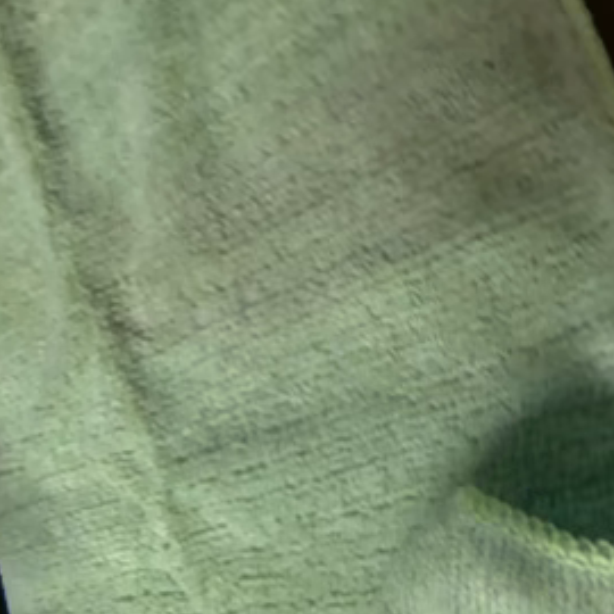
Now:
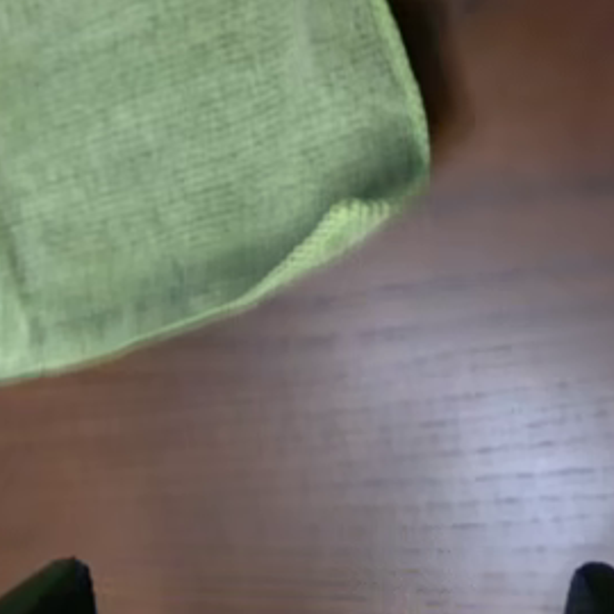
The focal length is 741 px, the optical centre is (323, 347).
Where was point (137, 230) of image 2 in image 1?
out of view
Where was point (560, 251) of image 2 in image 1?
out of view
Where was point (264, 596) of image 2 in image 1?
out of view
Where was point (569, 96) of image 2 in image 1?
out of view
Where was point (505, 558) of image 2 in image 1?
out of view
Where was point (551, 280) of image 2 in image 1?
out of view
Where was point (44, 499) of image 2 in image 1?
out of view
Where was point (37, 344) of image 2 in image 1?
out of view
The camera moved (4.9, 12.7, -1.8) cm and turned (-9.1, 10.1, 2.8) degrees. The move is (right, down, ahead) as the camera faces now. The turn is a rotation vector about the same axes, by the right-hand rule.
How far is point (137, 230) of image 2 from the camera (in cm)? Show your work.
Match in image 1: out of view, so can't triangulate
Estimated depth ≈ 21.9 cm
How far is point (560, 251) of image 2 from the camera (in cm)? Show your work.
Match in image 1: out of view, so can't triangulate
Estimated depth ≈ 17.5 cm
